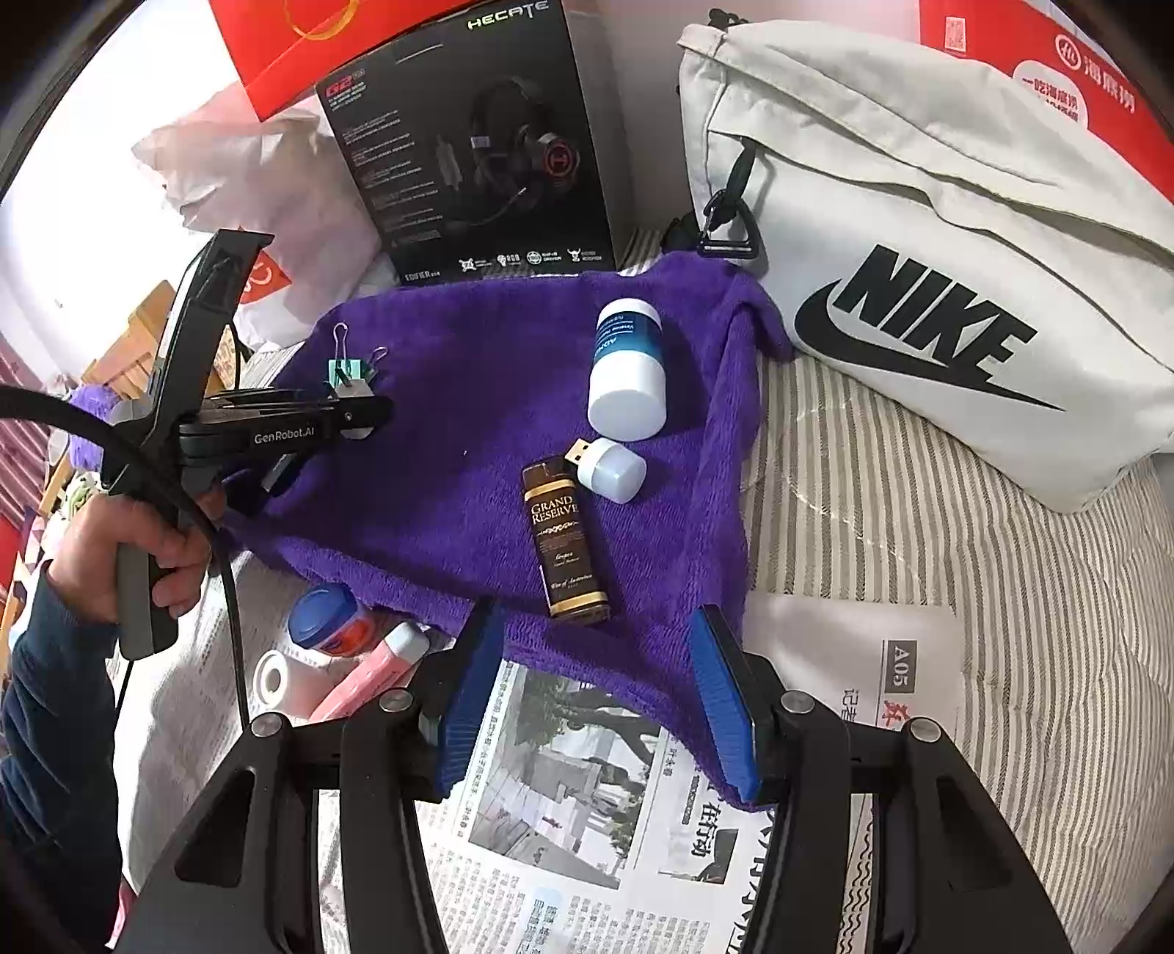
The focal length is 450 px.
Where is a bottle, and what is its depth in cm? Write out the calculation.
Location: (577, 597)
Endpoints: (535, 549), (585, 536)
Size in the image = √((585 - 535)² + (549 - 536)²) = 52 px
True size ≈ 2.1 cm
Distance from the camera = focal length × true size / size in the image = 450 × 2.1 / 52 = 18.2 cm
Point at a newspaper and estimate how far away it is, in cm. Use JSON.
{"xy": [580, 836], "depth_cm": 13.0}
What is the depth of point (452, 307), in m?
0.29
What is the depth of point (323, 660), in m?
0.19
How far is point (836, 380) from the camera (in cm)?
22.4
